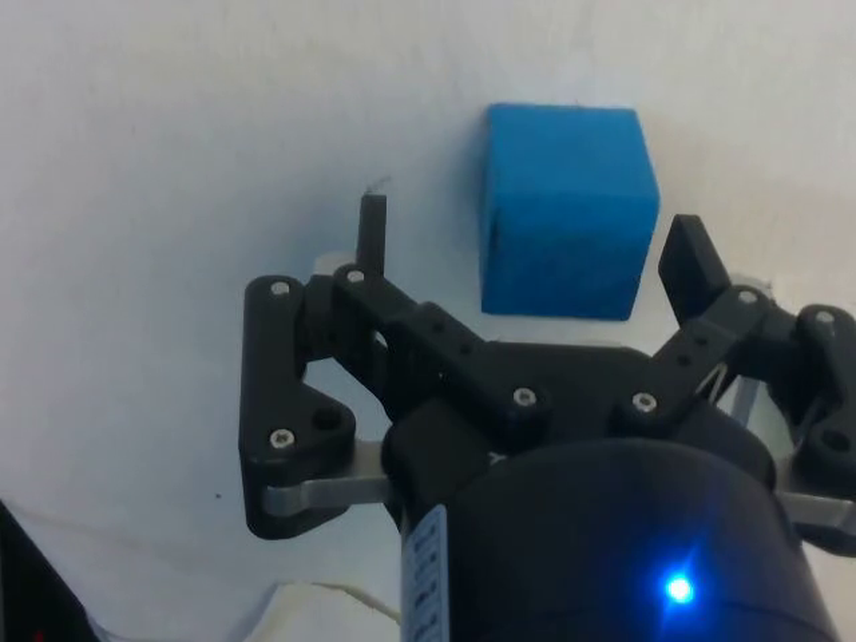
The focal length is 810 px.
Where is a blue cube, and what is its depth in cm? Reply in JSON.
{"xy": [571, 197], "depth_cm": 23.3}
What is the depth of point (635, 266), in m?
0.247
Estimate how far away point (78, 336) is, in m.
0.353
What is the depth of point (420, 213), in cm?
30.0
